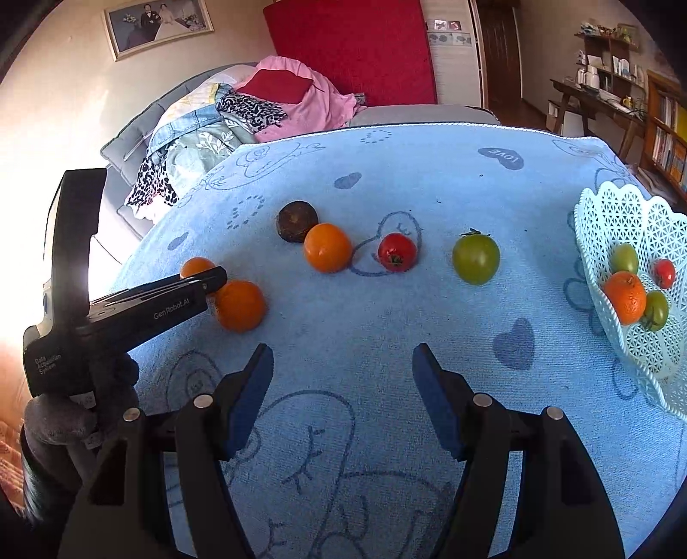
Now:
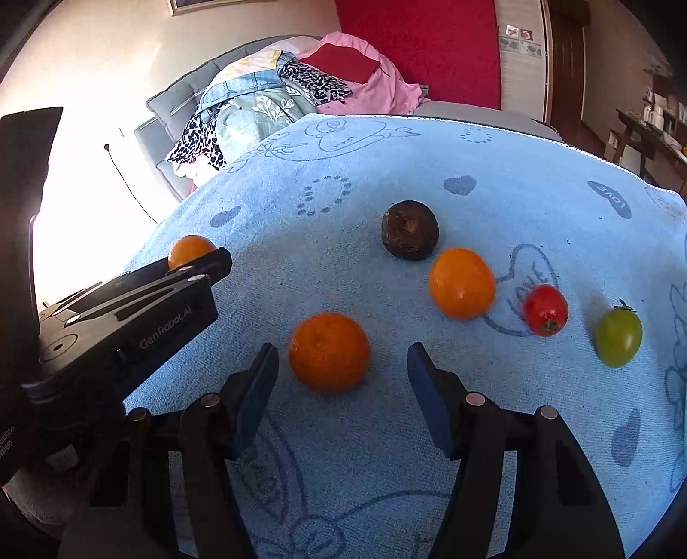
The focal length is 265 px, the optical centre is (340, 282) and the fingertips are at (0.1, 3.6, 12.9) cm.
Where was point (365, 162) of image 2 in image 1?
[277, 180]
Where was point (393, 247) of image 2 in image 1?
[284, 235]
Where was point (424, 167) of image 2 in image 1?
[322, 174]
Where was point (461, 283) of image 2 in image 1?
[320, 245]
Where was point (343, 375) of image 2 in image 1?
[244, 315]
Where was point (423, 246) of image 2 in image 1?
[304, 230]
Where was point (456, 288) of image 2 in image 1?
[317, 250]
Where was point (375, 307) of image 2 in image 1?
[273, 275]
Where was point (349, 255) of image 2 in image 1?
[258, 248]
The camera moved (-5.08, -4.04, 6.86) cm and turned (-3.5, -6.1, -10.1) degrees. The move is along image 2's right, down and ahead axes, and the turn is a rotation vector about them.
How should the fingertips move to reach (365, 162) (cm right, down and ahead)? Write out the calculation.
Same point in image 1: (277, 180)
Lens distortion: too large to triangulate
Depth by eye ≈ 26.8 cm
Right of the camera ≈ 2.8 cm
Down from the camera ≈ -13.0 cm
Offset = (right, down, depth) − fingertips = (2.8, -13.0, 26.8) − (0.1, 3.6, 12.9) = (2.7, -16.6, 13.9) cm
Between the fingers? no
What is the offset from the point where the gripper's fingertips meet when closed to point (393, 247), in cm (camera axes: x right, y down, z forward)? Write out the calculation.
Same point in image 1: (284, 235)
Lens distortion: small
Without the rotation = (284, 235) rotated by (3.5, 6.1, 10.1) degrees = (323, 212)
Parallax in x = 323 − 393 = -70 px
Pixels from centre = 323 − 340 = -17 px
Depth = (focal length × move right − pixels from centre × move ahead) / parallax = (265 × (-5.08) − (-17) × 6.86) / (-70) = (-1346.2 − (-116.62)) / (-70) = -1229.58 / (-70) = 17.6 cm
Right of the camera = (x − centre x) × depth / focal length = (393 − 340) × 17.6 / 265 = 3.5 cm
Down from the camera = (y − centre y) × depth / focal length = (247 − 282) × 17.6 / 265 = -2.3 cm
Offset = (right, down, depth) − fingertips = (3.5, -2.3, 17.6) − (0.1, 3.6, 12.9) = (3.4, -5.9, 4.7) cm
Between the fingers? no
